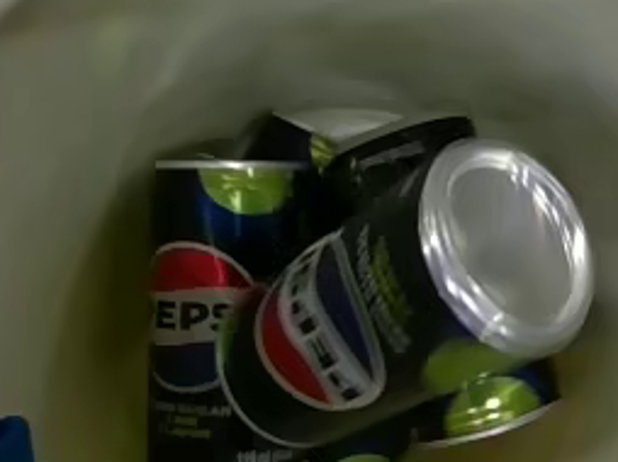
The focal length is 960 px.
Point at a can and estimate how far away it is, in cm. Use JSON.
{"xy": [517, 397], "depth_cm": 28.4}
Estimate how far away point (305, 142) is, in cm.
32.3
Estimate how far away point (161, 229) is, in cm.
29.7
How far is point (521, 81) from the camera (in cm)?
27.7
